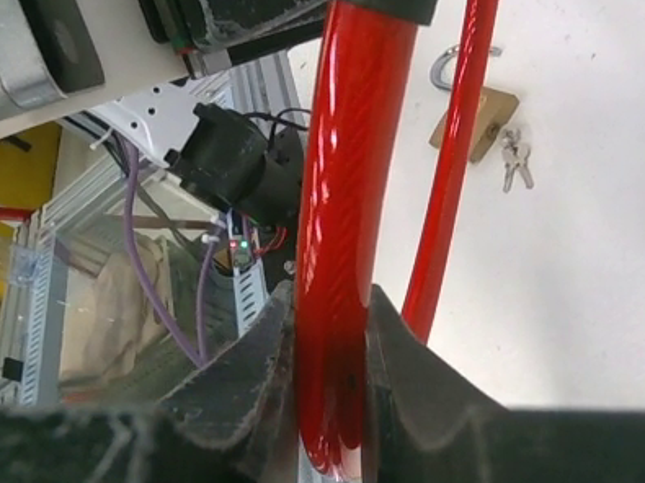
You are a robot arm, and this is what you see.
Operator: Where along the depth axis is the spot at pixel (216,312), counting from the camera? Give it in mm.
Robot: About 665 mm
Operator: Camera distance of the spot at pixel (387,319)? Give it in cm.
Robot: About 11.4 cm
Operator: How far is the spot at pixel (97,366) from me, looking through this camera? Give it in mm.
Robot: About 1031 mm
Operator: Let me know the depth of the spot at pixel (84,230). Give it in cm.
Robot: About 102.4 cm
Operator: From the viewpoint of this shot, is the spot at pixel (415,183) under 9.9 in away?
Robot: No
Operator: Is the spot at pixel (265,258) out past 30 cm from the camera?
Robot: Yes
